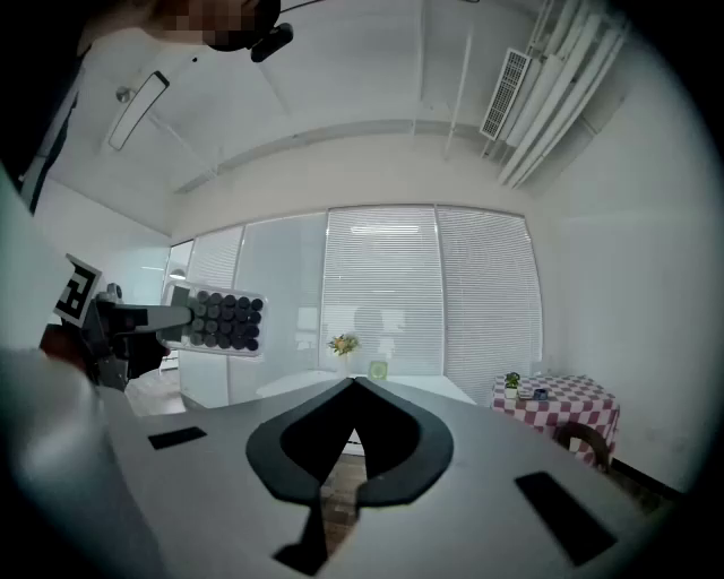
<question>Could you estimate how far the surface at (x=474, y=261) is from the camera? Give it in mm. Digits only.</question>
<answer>1303</answer>
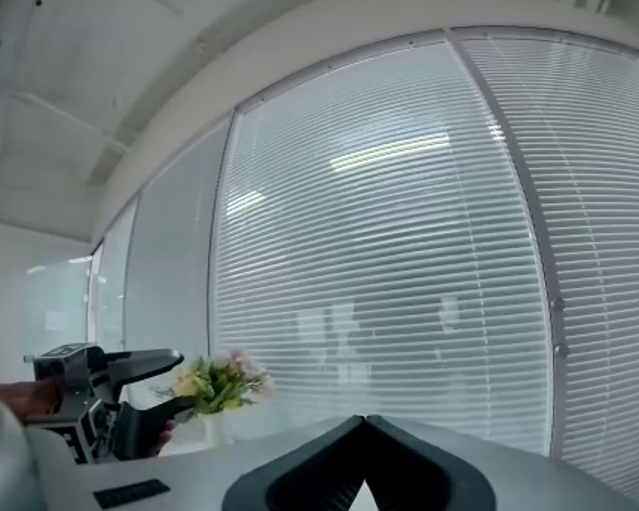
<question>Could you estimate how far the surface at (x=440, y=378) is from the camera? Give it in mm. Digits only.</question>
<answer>400</answer>
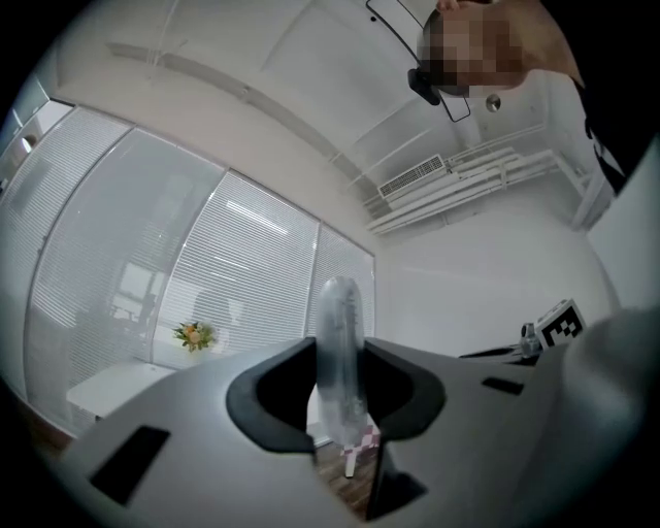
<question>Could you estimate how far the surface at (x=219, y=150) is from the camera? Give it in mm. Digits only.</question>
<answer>1003</answer>
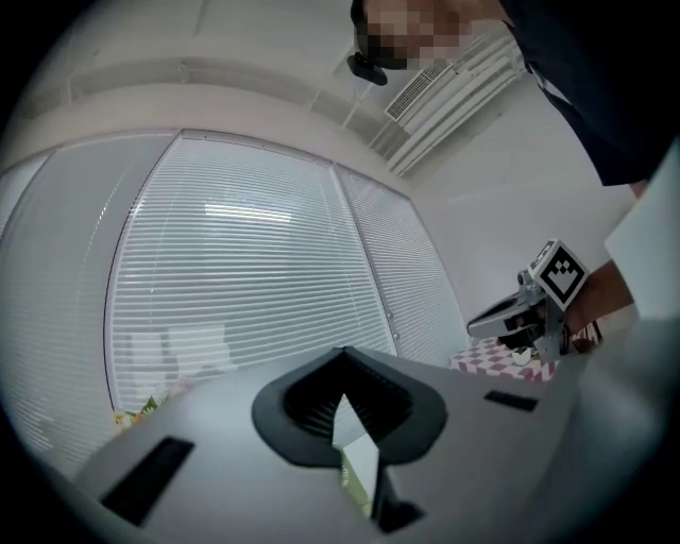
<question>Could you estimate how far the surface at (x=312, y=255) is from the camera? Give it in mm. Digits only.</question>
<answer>656</answer>
